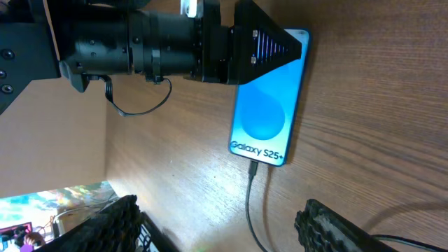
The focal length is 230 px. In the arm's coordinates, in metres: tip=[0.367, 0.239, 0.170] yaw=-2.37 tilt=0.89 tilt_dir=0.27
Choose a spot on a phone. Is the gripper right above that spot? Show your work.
Phone: at (267, 99)
Where the gripper would land: (361, 157)
Offset right in the image ≈ -0.103 m
Offset up in the image ≈ 0.060 m
Image right, in the arm's axes = (cos(yaw), sin(yaw)) = (cos(-2.37), sin(-2.37)) = (-0.717, -0.697)
Image up, in the arm's axes = (-sin(yaw), cos(yaw)) = (0.697, -0.717)
Move = offset right · image right + offset up · image up = -0.103 · (-0.717, -0.697) + 0.060 · (0.697, -0.717) = (0.116, 0.029) m
New position = tip + move = (0.367, 0.239) + (0.116, 0.029) = (0.483, 0.268) m
Length of the move = √(0.116² + 0.029²) = 0.120 m
Lined up (within 0.02 m)? 0.120 ≥ 0.02, so no
